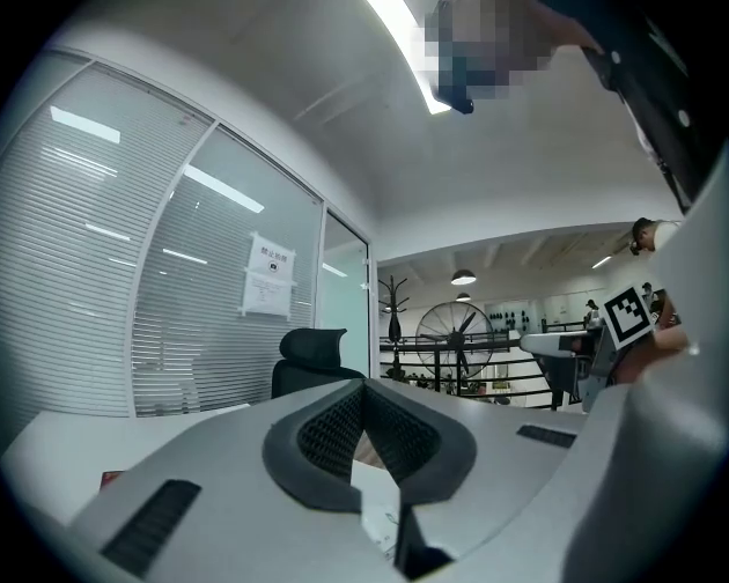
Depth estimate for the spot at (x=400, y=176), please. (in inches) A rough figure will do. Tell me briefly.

Looking through the camera, the spot at (x=400, y=176) is about 96 in away.

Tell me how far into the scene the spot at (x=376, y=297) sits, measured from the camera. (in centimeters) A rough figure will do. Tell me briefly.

The spot at (x=376, y=297) sits 217 cm from the camera.

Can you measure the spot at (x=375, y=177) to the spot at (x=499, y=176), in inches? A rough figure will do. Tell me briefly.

The straight-line distance between the spot at (x=375, y=177) and the spot at (x=499, y=176) is 70 in.

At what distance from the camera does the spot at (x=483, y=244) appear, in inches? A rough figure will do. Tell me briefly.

The camera sees the spot at (x=483, y=244) at a depth of 72 in.

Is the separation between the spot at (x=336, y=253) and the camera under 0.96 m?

No

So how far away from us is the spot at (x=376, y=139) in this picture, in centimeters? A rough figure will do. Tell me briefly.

The distance from the camera to the spot at (x=376, y=139) is 186 cm.

